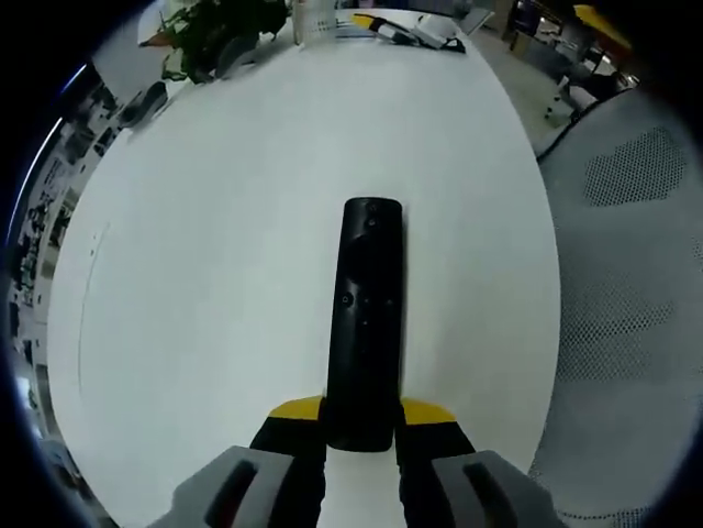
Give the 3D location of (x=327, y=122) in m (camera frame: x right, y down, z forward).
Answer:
(-0.034, -0.152, 0.186)

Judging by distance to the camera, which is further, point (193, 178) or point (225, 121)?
point (225, 121)

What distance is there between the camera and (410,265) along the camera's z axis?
145 mm

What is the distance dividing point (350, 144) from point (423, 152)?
6.2 centimetres

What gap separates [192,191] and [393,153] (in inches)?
7.62

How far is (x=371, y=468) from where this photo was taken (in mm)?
110

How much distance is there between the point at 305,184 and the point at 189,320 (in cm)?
13.8

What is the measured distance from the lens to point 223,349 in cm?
13.3

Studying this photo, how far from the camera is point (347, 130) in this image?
0.181 metres

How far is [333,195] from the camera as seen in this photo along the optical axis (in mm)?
160

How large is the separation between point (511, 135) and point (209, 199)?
316 mm

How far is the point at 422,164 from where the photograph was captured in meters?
0.167

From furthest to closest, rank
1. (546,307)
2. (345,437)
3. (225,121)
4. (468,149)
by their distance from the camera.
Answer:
1. (225,121)
2. (468,149)
3. (546,307)
4. (345,437)

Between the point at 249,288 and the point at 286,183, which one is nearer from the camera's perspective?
the point at 249,288

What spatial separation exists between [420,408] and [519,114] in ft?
1.118

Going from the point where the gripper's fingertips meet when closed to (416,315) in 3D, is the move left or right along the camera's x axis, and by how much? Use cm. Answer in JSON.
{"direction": "right", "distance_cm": 3.5}

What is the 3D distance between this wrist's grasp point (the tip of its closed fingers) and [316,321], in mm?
38

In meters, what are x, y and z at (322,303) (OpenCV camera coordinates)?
(-0.024, 0.014, 0.140)

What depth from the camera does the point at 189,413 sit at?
4.66 inches

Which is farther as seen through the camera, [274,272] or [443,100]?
[443,100]

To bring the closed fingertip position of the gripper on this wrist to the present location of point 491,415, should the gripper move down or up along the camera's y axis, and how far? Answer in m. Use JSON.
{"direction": "down", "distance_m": 0.038}

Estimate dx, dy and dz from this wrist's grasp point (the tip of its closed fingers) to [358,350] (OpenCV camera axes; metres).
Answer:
(0.001, -0.017, -0.017)

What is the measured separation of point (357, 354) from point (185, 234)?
179 mm

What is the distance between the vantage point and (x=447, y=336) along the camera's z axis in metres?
0.132

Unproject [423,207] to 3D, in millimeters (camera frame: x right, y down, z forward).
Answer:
(43, -51, 156)

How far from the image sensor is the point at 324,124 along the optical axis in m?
0.185

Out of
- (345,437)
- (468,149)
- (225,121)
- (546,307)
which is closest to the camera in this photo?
(345,437)
